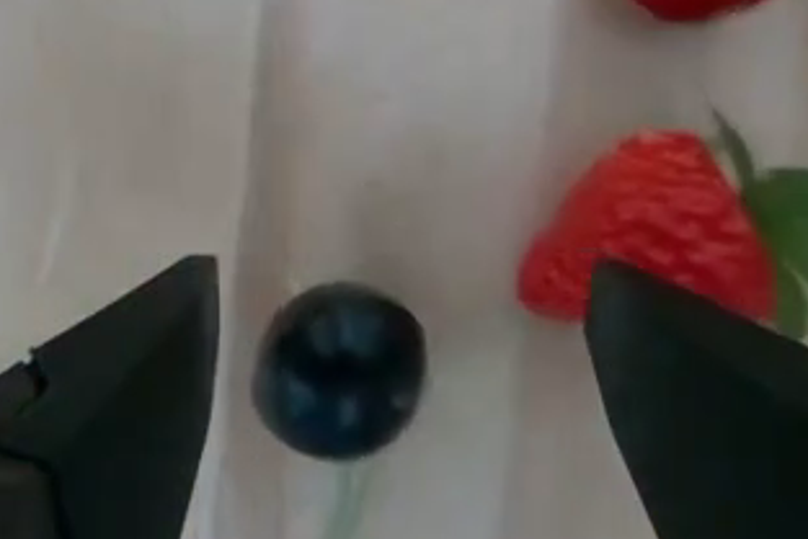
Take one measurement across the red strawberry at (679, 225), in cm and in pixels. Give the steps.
Physical size: about 2.8 cm
Edge pixels: (551, 225), (755, 225)
Size in pixels = 755 - 551 = 204 px
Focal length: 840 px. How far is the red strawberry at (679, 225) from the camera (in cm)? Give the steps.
Distance from the camera = focal length * physical size / size in pixels = 840 * 2.8 / 204 = 11.5 cm
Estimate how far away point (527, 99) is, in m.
0.133
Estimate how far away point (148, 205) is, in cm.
12.4
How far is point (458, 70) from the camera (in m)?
0.131
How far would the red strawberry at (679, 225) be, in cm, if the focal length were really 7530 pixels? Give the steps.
Distance from the camera = focal length * physical size / size in pixels = 7530 * 2.8 / 204 = 103.4 cm
